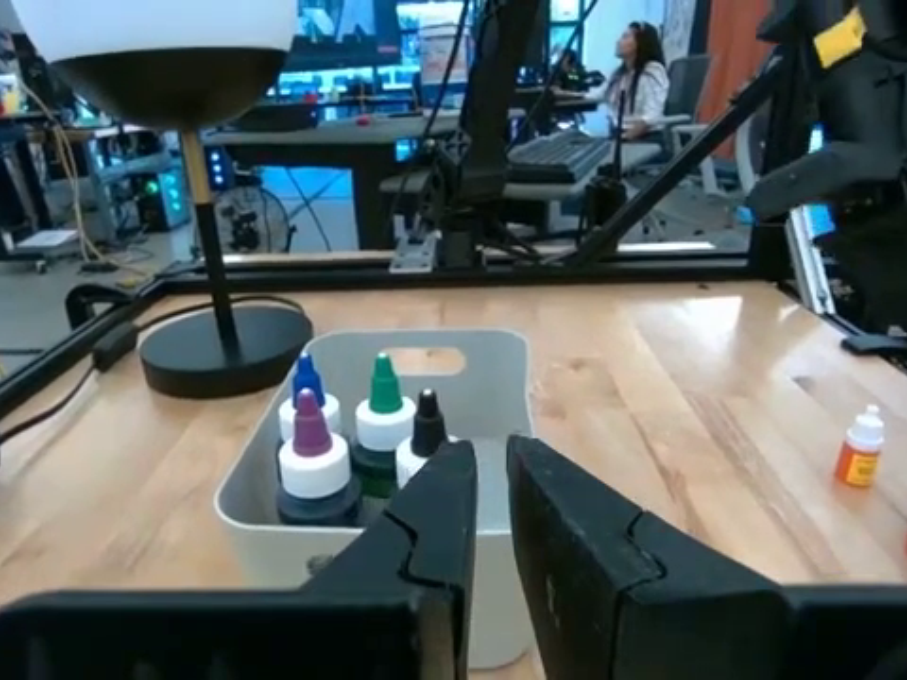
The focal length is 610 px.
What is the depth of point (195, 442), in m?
0.441
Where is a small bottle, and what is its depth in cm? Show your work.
Location: (866, 433)
Opposite edges: (850, 484), (875, 407)
Span in pixels = sqrt((875 - 850)^2 + (484 - 407)^2) = 81 px
Real span ≈ 4.8 cm
Distance = focal length * real span / span in pixels = 610 * 4.8 / 81 = 36.1 cm
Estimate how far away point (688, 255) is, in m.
0.760
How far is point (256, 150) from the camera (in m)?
1.220
